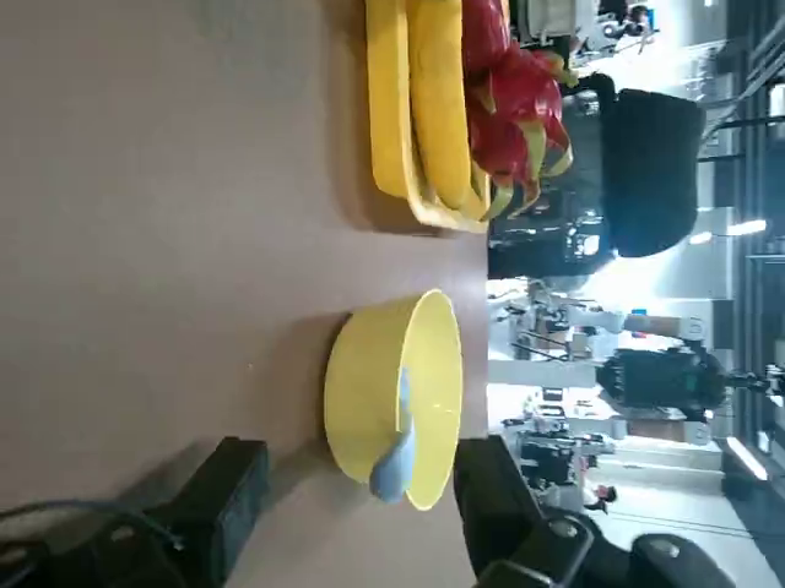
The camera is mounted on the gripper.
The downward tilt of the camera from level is 22°.
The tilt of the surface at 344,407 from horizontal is 75°.
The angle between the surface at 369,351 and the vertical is 17°.
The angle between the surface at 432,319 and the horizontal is 58°.
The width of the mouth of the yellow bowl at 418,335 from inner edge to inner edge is 4.4 in.
